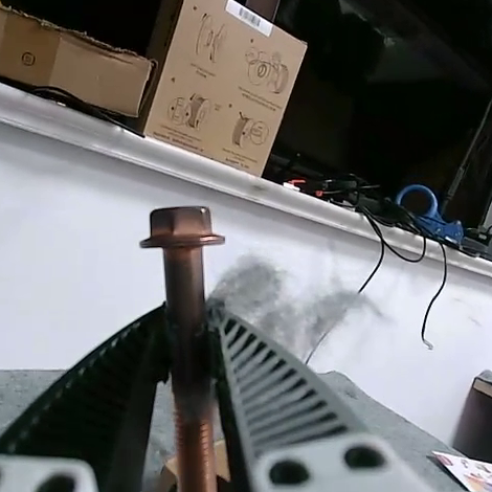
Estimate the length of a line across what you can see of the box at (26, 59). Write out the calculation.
Physical size ~ 4.9 cm
Edges: (20, 81), (39, 20)
Size in pixels = sqrt((39 - 20)**2 + (81 - 20)**2) = 64 px
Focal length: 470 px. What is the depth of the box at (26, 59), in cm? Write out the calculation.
Depth = focal length * physical size / size in pixels = 470 * 4.9 / 64 = 36.0 cm
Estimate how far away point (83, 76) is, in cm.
39.8
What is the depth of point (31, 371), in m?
0.470
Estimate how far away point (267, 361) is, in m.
0.105
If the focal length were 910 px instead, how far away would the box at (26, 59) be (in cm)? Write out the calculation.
Depth = focal length * physical size / size in pixels = 910 * 4.9 / 64 = 69.7 cm
